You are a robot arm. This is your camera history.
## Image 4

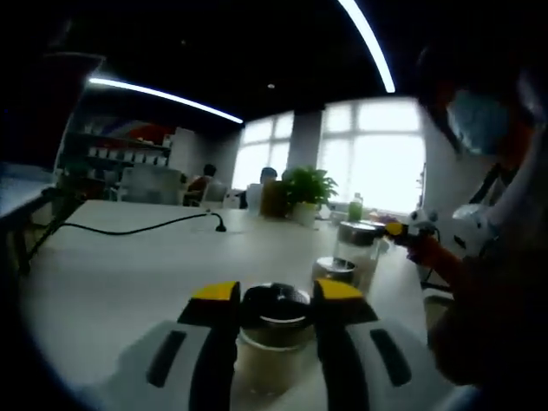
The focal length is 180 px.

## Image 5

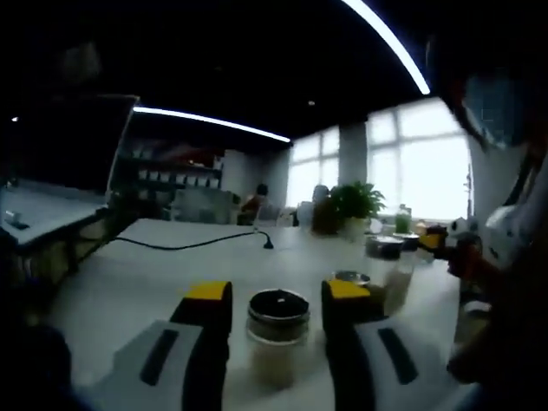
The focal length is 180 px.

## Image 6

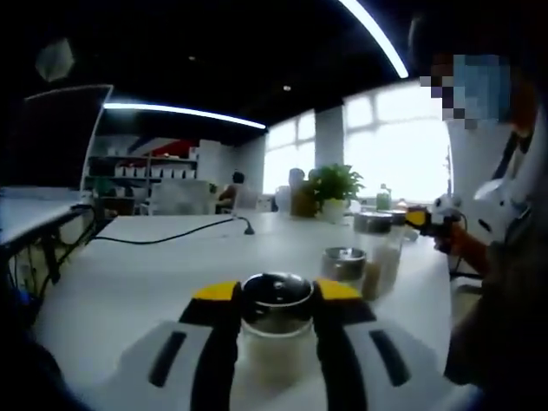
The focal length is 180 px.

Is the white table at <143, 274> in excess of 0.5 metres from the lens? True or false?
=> false
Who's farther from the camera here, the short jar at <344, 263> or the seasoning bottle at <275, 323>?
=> the short jar
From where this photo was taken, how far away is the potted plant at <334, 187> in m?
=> 1.05 metres
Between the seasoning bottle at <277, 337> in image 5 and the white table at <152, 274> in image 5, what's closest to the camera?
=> the seasoning bottle
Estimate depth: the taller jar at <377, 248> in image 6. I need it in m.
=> 0.20 metres
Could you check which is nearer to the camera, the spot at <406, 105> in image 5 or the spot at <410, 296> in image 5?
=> the spot at <410, 296> in image 5
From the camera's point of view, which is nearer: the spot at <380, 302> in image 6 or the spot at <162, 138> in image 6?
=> the spot at <380, 302> in image 6
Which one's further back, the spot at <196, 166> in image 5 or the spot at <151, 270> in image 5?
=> the spot at <196, 166> in image 5
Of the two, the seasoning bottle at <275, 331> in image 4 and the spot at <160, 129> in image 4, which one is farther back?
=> the spot at <160, 129> in image 4
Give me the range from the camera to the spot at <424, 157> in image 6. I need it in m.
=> 1.70 metres
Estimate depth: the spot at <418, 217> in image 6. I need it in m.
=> 0.31 metres
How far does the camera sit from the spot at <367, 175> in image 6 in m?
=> 2.48 metres
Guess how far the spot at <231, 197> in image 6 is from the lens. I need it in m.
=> 2.93 metres
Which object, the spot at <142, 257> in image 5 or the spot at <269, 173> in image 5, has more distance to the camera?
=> the spot at <269, 173> in image 5
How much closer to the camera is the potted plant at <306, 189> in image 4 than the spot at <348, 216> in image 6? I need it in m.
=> 0.24 metres
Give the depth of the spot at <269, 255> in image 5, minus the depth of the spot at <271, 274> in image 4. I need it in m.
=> 0.23 metres
